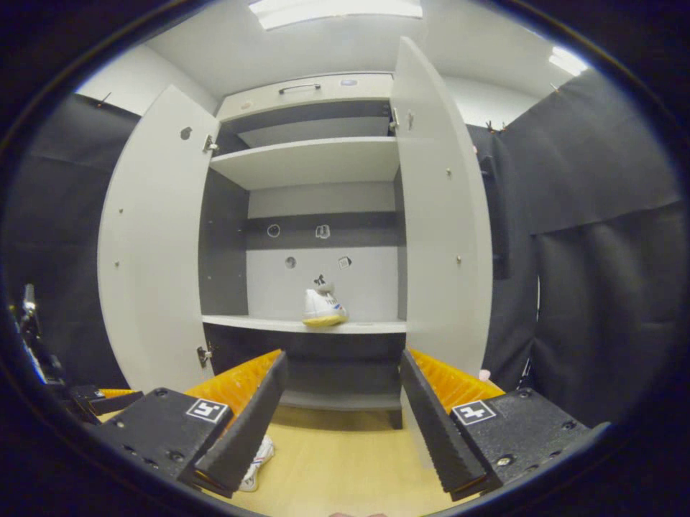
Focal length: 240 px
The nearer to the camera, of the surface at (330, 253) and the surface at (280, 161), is the surface at (280, 161).
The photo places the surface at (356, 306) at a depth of 27in.
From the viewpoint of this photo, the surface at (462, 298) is 7in away.
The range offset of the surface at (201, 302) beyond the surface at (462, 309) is 11in.
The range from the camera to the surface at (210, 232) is 21in.
